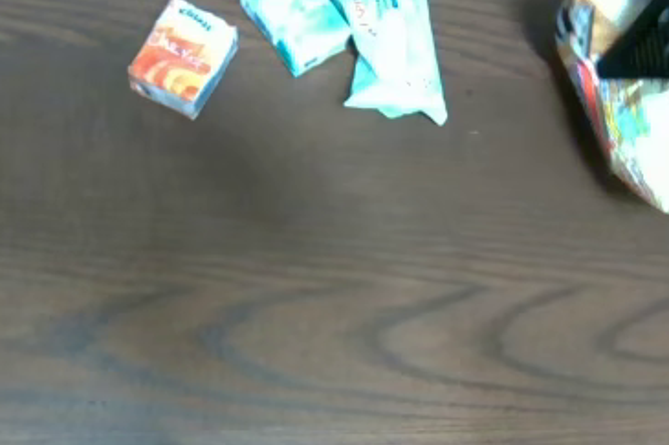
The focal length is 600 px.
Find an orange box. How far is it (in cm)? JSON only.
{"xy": [193, 43], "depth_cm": 42.1}
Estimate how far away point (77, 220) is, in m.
0.408
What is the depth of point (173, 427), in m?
0.391
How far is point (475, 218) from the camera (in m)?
0.463
